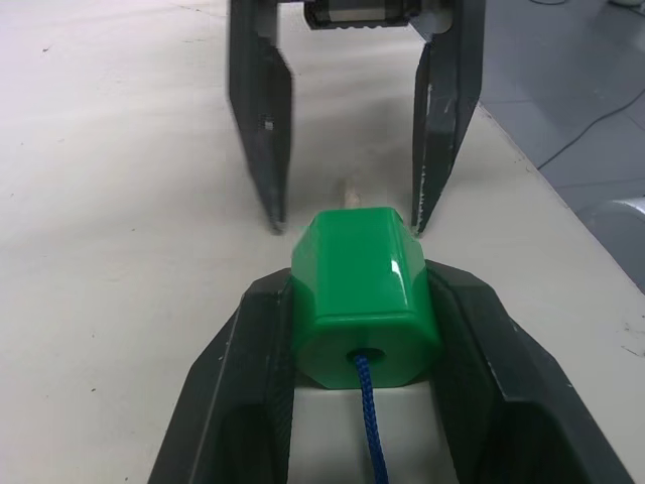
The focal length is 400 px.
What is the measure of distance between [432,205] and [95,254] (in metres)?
0.100

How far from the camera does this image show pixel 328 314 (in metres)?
0.072

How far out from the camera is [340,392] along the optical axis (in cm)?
8.7

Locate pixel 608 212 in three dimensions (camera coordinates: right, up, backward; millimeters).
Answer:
(190, 18, -261)

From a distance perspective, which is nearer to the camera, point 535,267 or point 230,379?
point 230,379

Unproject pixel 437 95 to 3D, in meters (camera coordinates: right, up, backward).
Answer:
(0.031, 0.039, -0.107)

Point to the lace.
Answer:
[371, 434]

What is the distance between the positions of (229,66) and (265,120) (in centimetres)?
2.0

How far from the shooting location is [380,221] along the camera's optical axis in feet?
0.293

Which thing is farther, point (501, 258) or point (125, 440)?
point (501, 258)

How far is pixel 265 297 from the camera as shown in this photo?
0.250 ft

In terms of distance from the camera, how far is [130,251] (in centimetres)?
11.7

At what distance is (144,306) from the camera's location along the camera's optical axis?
0.343ft

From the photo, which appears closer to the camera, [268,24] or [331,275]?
[331,275]

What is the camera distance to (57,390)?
0.297ft

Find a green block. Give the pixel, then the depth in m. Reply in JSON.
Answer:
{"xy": [363, 293], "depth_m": 0.075}

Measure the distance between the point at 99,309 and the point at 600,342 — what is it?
12.4cm

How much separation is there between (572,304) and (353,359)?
6.0 cm

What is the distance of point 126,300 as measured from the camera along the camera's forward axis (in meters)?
0.106
